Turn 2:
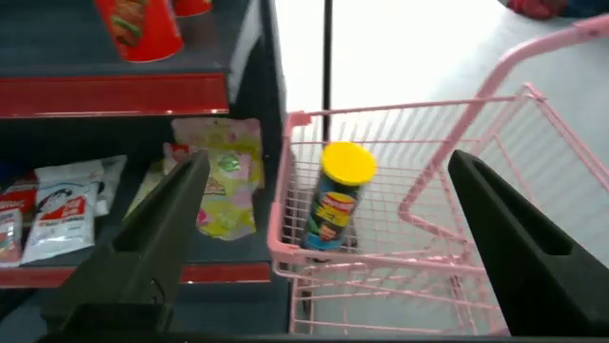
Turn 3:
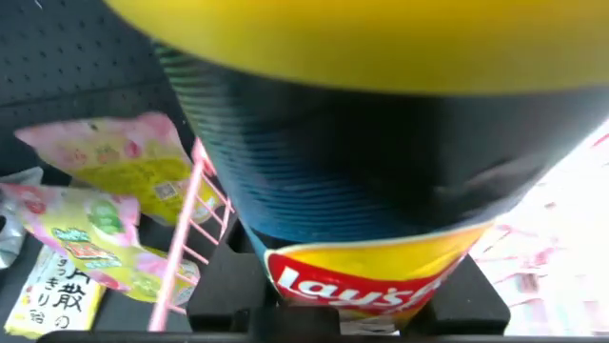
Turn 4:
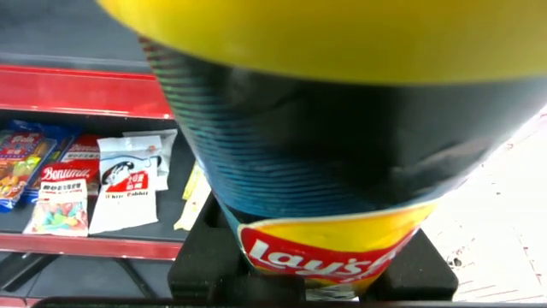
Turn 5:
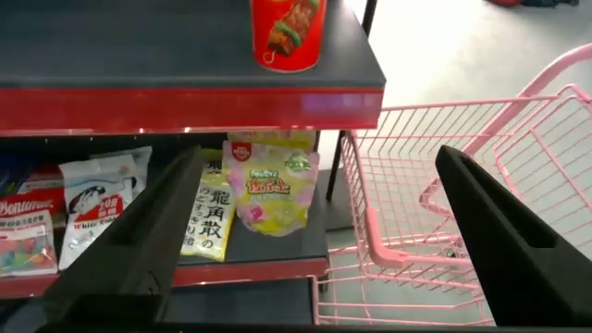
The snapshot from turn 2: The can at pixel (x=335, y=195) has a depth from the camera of 15 inches.
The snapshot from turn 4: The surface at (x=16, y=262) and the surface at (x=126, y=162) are 25 inches apart.
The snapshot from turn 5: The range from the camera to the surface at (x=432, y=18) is 101 inches.
